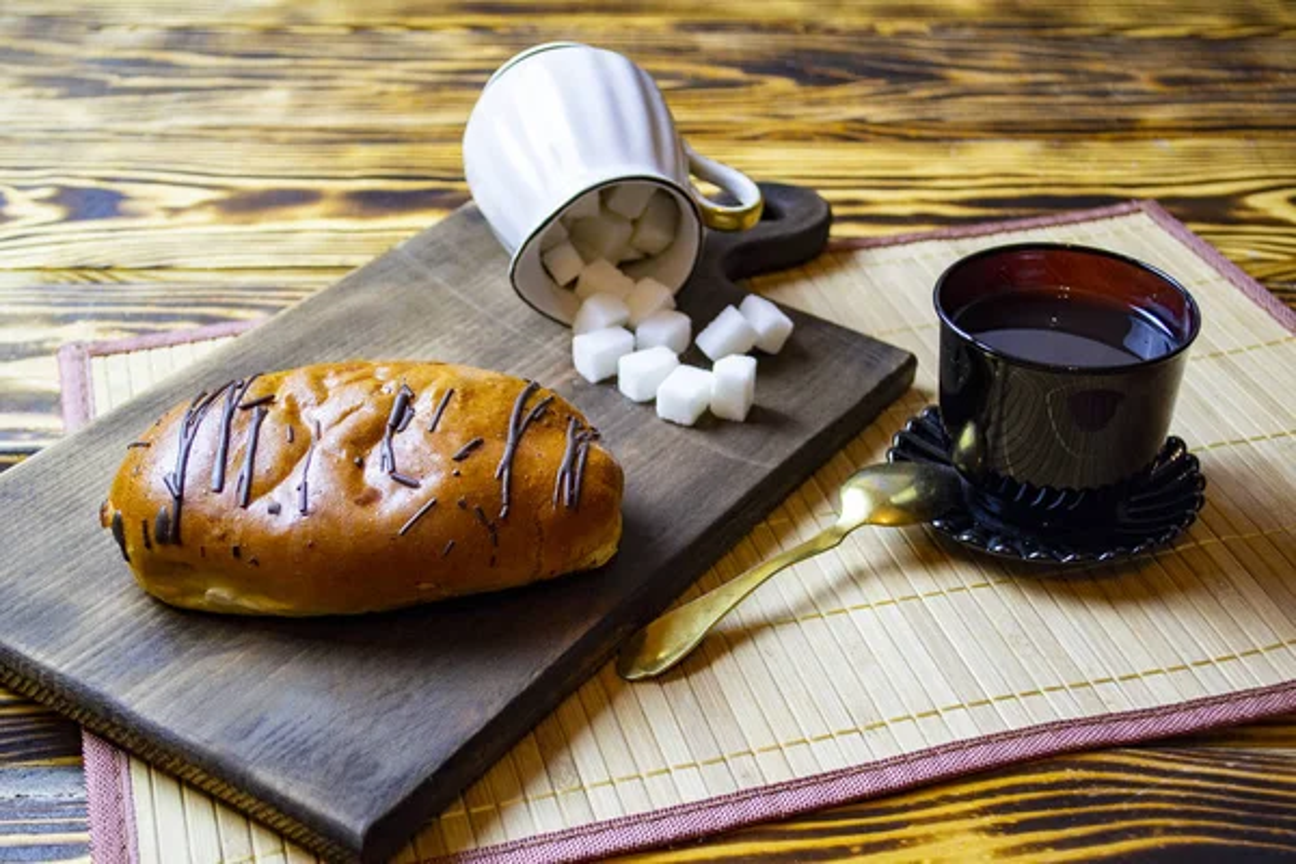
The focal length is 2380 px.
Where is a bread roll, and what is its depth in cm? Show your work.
Position in the image: (361, 489)
Endpoints: (102, 510), (621, 476)
Span in the image = √((621 - 102)² + (510 - 476)²) = 520 px
Real span ≈ 15.2 cm
Depth = focal length × real span / span in the image = 2380 × 15.2 / 520 = 69.6 cm
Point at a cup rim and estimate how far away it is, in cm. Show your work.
Position in the image: (1065, 366)
Endpoints: (932, 294), (1199, 322)
Span in the image = √((1199 - 932)² + (322 - 294)²) = 268 px
Real span ≈ 8.1 cm
Depth = focal length × real span / span in the image = 2380 × 8.1 / 268 = 71.9 cm
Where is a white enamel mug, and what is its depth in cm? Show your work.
Position in the image: (584, 154)
Endpoints: (474, 111), (748, 227)
Span in the image = √((748 - 474)² + (227 - 111)²) = 298 px
Real span ≈ 10.3 cm
Depth = focal length × real span / span in the image = 2380 × 10.3 / 298 = 82.3 cm
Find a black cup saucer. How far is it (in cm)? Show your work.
Position in the image: (1063, 543)
Endpoints: (886, 456), (1193, 519)
Span in the image = √((1193 - 886)² + (519 - 456)²) = 313 px
Real span ≈ 9.7 cm
Depth = focal length × real span / span in the image = 2380 × 9.7 / 313 = 73.8 cm
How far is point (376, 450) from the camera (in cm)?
70.2
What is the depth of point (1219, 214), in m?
0.944
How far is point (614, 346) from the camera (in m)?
0.806
